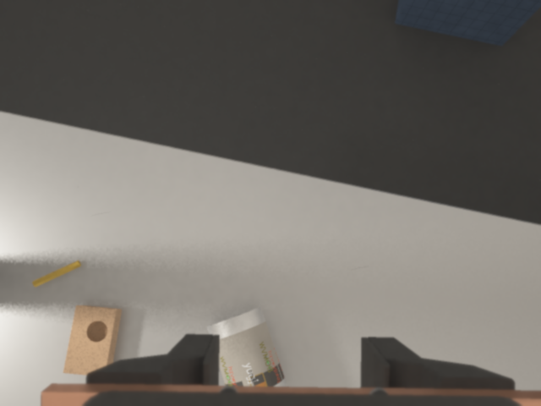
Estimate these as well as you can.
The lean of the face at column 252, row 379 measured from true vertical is 89°.
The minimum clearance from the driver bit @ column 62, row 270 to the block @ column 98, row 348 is 4 centimetres.
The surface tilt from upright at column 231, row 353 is 64°.
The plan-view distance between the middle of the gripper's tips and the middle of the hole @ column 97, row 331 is 17 centimetres.
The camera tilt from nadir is 13°.
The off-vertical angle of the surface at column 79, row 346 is 90°.
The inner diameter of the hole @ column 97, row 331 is 2 centimetres.
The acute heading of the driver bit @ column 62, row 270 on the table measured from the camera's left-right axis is 26°.
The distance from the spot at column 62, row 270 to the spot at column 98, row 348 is 10 centimetres.
